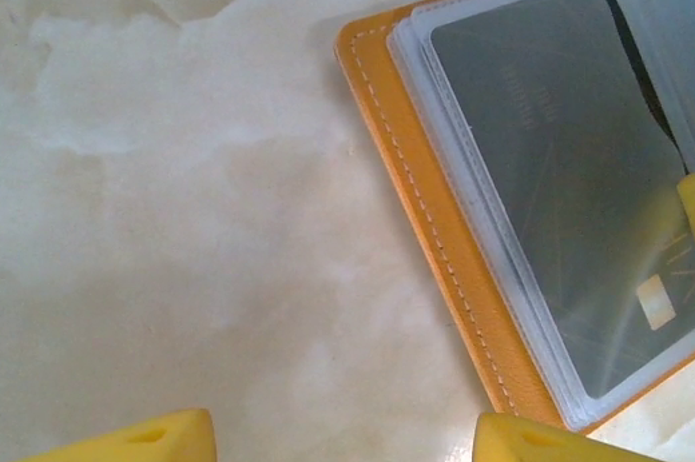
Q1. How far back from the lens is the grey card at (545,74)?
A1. 11.6 cm

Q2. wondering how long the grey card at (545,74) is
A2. 8.5 cm

